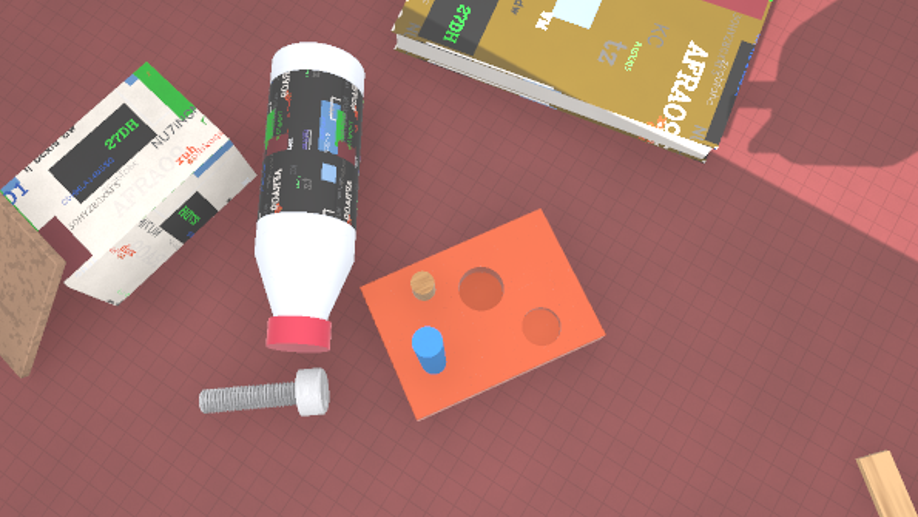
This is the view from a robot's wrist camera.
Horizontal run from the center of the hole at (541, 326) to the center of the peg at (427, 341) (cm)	5.6
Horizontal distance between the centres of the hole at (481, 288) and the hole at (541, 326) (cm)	3.5
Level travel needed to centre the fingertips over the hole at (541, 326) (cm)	8.4
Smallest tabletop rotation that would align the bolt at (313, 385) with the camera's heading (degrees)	85
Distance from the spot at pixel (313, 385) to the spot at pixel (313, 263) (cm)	5.8
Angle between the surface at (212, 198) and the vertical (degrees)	0
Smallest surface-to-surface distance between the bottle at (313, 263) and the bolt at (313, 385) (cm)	0.8
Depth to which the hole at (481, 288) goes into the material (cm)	1.0
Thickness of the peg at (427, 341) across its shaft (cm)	1.2
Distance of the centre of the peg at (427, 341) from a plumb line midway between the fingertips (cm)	6.2
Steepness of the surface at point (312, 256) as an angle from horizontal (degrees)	31
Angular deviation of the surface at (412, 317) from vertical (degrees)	90
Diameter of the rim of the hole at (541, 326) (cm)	1.9
